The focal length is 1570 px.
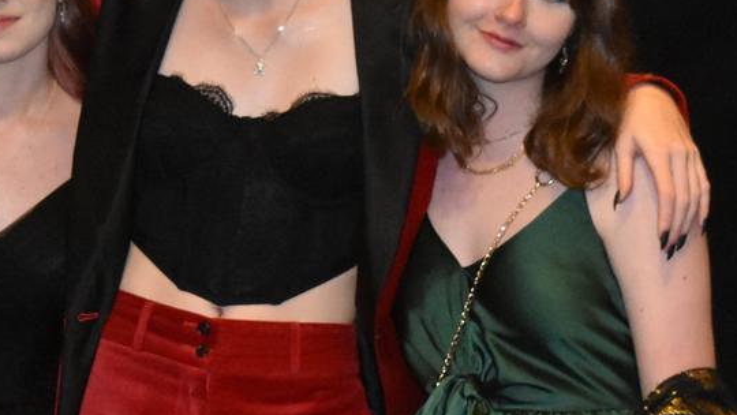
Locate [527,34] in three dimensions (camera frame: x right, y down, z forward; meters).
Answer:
(0.22, -0.24, 2.22)

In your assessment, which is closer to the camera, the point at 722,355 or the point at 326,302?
the point at 326,302

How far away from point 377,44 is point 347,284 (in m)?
0.38

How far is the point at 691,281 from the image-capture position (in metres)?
2.15

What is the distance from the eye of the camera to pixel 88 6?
104 inches

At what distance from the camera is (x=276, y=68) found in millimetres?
2486

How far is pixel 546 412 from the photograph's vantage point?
86.9 inches

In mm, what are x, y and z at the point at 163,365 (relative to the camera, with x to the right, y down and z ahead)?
(-312, 240, 2384)

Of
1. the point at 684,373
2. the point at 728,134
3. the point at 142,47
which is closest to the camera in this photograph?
the point at 684,373

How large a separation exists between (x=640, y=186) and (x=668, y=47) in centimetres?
96

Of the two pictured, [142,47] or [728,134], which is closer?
[142,47]

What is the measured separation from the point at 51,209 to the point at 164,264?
0.23 meters

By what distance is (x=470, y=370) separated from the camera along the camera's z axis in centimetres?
226

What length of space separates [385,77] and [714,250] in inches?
39.3

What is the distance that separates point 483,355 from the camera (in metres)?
2.24

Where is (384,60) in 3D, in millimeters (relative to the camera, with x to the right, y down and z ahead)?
(24, -228, 2446)

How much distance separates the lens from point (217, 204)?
8.01 feet

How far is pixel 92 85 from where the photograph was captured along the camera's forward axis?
2.54 meters

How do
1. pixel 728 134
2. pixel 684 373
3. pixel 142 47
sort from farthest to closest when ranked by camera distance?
1. pixel 728 134
2. pixel 142 47
3. pixel 684 373

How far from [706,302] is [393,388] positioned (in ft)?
1.73

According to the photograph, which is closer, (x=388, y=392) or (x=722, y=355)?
(x=388, y=392)

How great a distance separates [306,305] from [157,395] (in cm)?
27

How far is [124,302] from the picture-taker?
246cm
